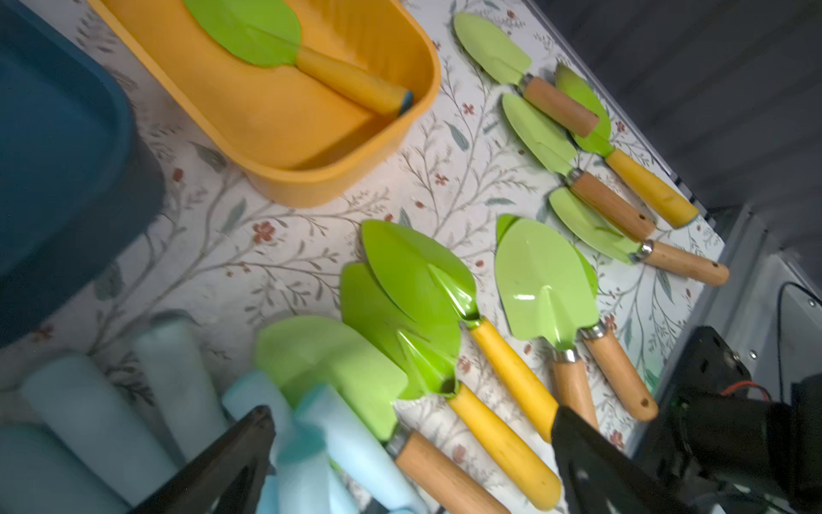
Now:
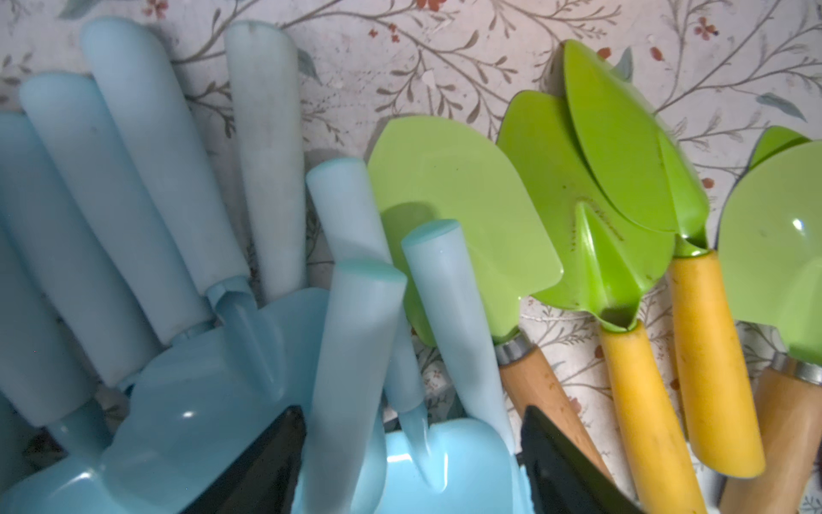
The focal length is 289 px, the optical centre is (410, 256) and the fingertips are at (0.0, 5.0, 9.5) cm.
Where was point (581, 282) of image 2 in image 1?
[419, 376]
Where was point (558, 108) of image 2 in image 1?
[367, 269]
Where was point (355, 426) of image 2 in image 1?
out of view
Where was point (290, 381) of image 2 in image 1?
out of view
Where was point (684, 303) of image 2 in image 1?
[486, 353]
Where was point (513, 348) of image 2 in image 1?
[398, 441]
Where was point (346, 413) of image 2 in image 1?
out of view
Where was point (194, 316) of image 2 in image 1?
out of view
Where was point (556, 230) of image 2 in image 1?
[391, 351]
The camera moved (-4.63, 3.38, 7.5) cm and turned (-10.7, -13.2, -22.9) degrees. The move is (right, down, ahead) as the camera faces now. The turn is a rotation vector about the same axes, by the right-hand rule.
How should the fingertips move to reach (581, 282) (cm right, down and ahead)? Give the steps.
Same point in image 1: (419, 376)
Lens distortion: small
Corrected for the turn = (419, 376) rotated by (10.7, 13.2, 22.9) degrees = (447, 326)
Shift in x = 447 - 581 = -134 px
Pixels from centre = 447 - 410 = 37 px
Depth = (focal length * move right - pixels from centre * move ahead) / shift = (289 * (-4.63) - 37 * 7.5) / (-134) = (-1338.07 - 277.5) / (-134) = -1615.57 / (-134) = 12.1 cm
Right of the camera = (x - centre x) * depth / focal length = (581 - 410) * 12.1 / 289 = 7.2 cm
Down from the camera = (y - centre y) * depth / focal length = (282 - 256) * 12.1 / 289 = 1.1 cm
From the fingertips = (right, down, depth) - fingertips = (7.2, 1.1, 12.1) - (0.0, 5.0, 9.5) = (7.2, -3.9, 2.6) cm
Is that point where the fingertips would close? no
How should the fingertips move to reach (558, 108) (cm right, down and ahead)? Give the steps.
Same point in image 1: (367, 269)
Lens distortion: small
Corrected for the turn = (367, 269) rotated by (10.7, 13.2, 22.9) degrees = (441, 211)
Shift in x = 441 - 558 = -117 px
Pixels from centre = 441 - 410 = 31 px
Depth = (focal length * move right - pixels from centre * move ahead) / shift = (289 * (-4.63) - 31 * 7.5) / (-117) = (-1338.07 - 232.5) / (-117) = -1570.57 / (-117) = 13.4 cm
Right of the camera: about 6.9 cm
Down from the camera: about -6.4 cm
From the fingertips = (right, down, depth) - fingertips = (6.9, -6.4, 13.4) - (0.0, 5.0, 9.5) = (6.9, -11.4, 3.9) cm
Is that point where the fingertips would close? no
